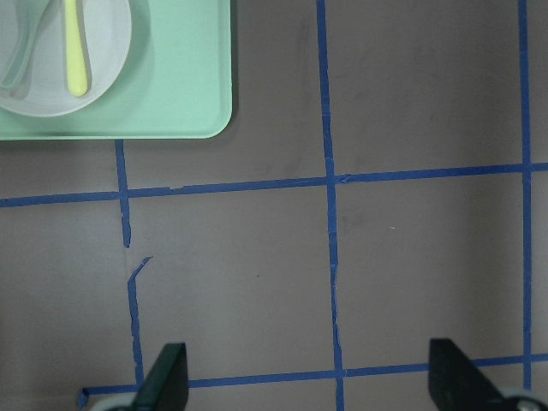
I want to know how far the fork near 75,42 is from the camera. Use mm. 443 millimetres
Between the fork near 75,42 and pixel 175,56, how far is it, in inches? 4.3 inches
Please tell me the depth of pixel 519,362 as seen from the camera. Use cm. 49.5 centimetres
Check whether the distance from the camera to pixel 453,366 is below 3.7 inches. no
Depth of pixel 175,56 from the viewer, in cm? 45.3 centimetres
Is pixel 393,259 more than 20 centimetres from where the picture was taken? yes
